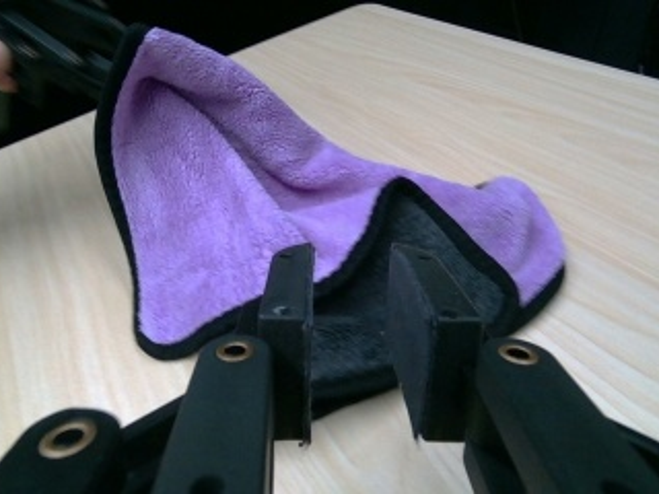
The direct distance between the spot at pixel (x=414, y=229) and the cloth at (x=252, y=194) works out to 9 centimeters.
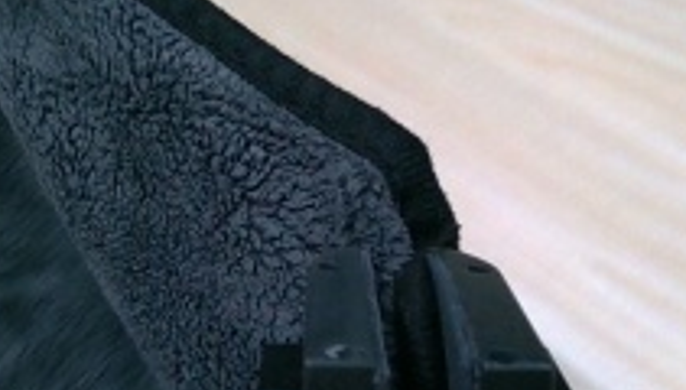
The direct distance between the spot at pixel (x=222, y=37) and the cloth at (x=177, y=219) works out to 3 centimeters.
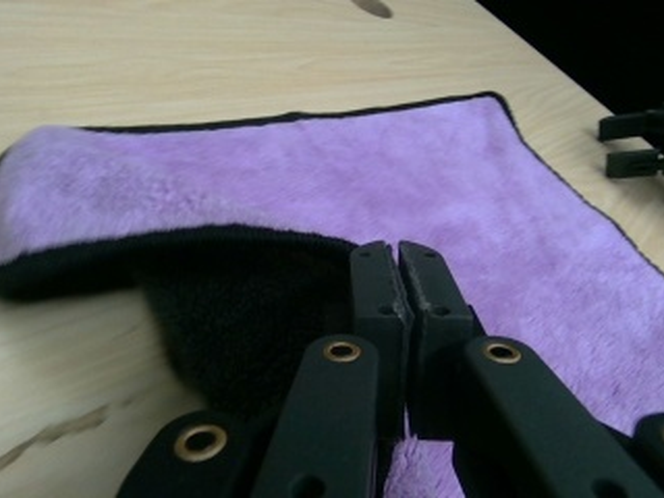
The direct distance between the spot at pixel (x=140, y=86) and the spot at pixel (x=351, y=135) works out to 12 centimeters.
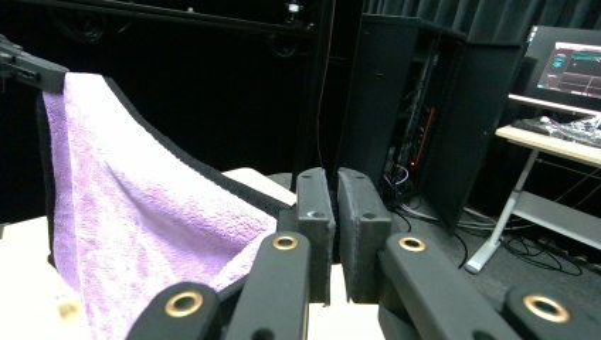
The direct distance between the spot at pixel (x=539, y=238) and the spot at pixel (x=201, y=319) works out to 259 centimeters.
